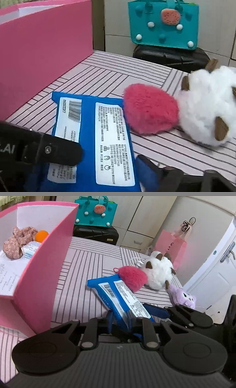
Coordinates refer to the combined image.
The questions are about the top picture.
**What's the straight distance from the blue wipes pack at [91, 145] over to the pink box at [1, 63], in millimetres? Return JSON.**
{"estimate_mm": 127}

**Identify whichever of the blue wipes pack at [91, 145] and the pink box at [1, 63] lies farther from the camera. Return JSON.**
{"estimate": "pink box"}

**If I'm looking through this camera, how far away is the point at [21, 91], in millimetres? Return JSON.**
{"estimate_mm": 208}

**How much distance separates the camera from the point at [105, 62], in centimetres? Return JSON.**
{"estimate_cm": 35.0}

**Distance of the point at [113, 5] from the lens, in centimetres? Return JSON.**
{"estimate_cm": 93.1}

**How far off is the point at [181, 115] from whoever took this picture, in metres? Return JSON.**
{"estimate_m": 0.194}

